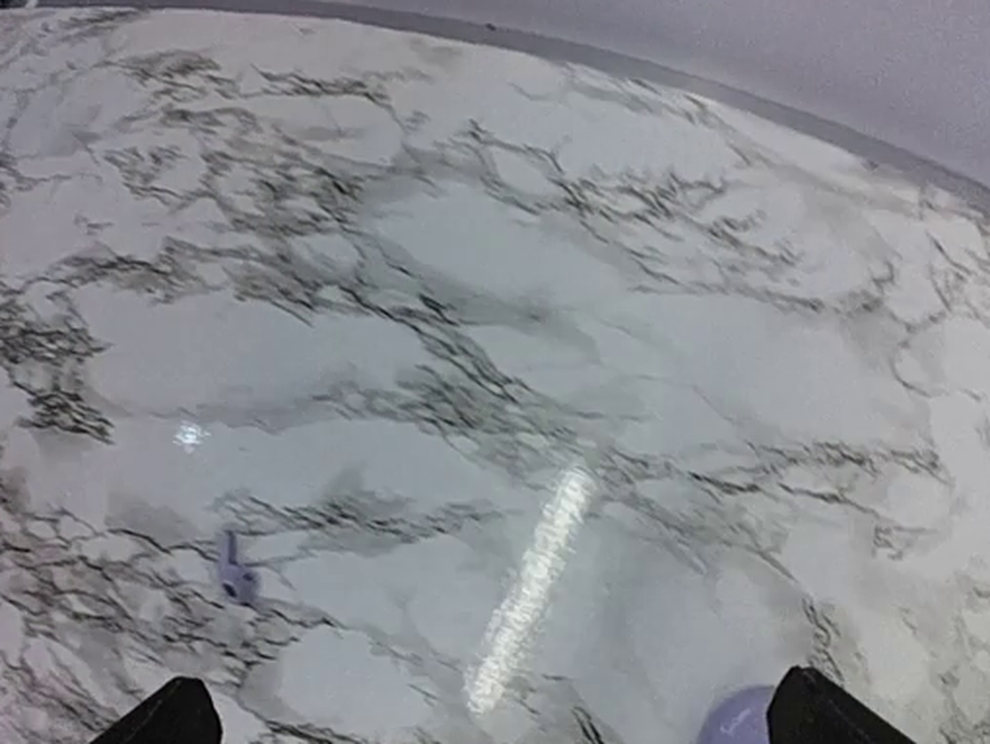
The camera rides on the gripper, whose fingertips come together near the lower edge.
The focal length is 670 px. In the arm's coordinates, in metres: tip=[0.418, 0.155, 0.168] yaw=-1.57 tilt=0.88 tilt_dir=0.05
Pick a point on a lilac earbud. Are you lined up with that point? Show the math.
Lilac earbud: pixel (241, 583)
Where the gripper would land if it went straight down: (517, 691)
Error right in the picture ≈ -0.118 m
Error up in the picture ≈ 0.042 m
Picture right, in the arm's axes = (cos(yaw), sin(yaw)) = (cos(-1.57), sin(-1.57)) = (0.001, -1.000)
Picture up, in the arm's axes = (-sin(yaw), cos(yaw)) = (1.000, 0.001)
Move = error right · picture right + error up · picture up = -0.118 · (0.001, -1.000) + 0.042 · (1.000, 0.001) = (0.042, 0.118) m
New position = tip + move = (0.418, 0.155) + (0.042, 0.118) = (0.460, 0.273) m
Distance to move = √(0.042² + 0.118²) = 0.125 m
Lined up (within 0.02 m)? 0.125 ≥ 0.02, so no
